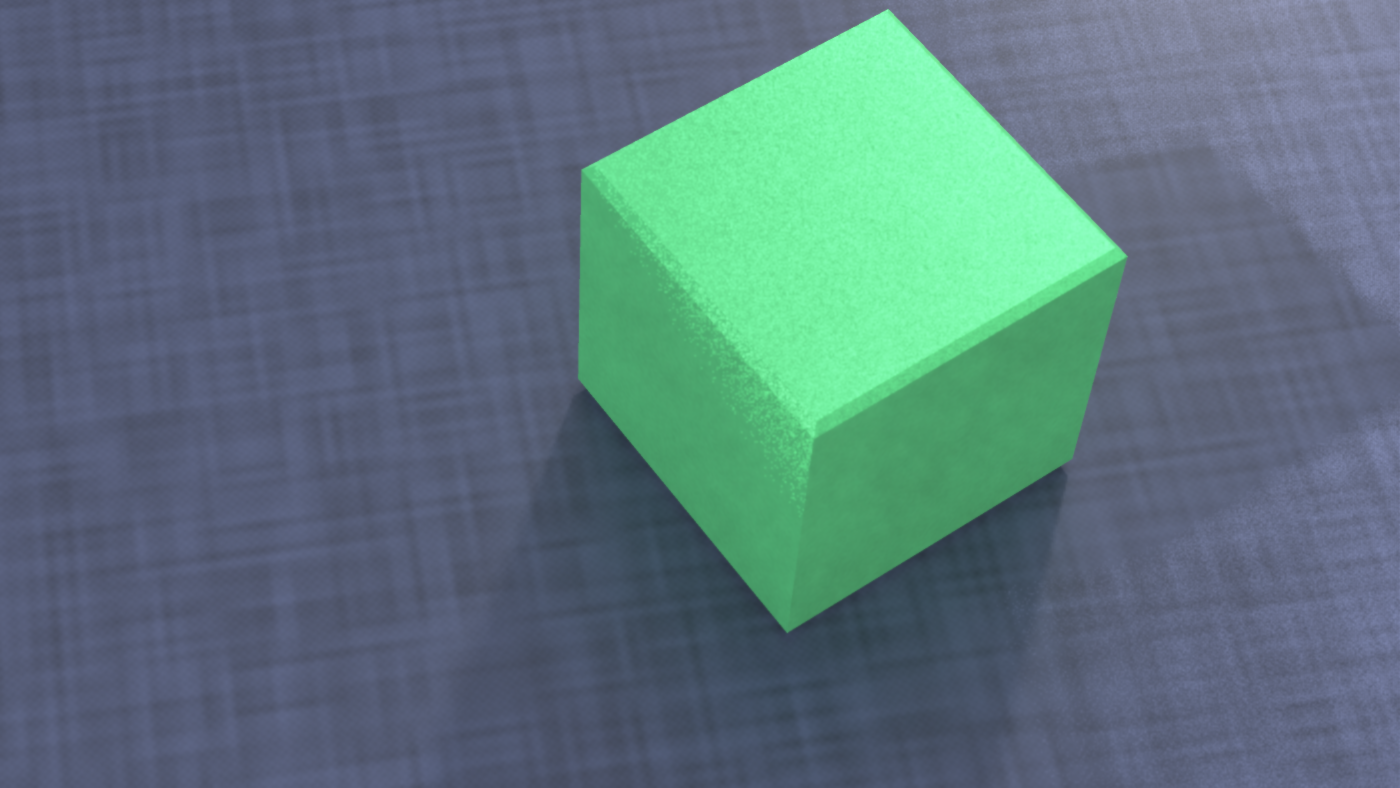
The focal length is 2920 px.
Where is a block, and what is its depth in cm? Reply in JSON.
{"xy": [840, 313], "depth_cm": 33.4}
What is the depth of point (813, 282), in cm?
33.6
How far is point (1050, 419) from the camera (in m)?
0.363
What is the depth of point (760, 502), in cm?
34.8
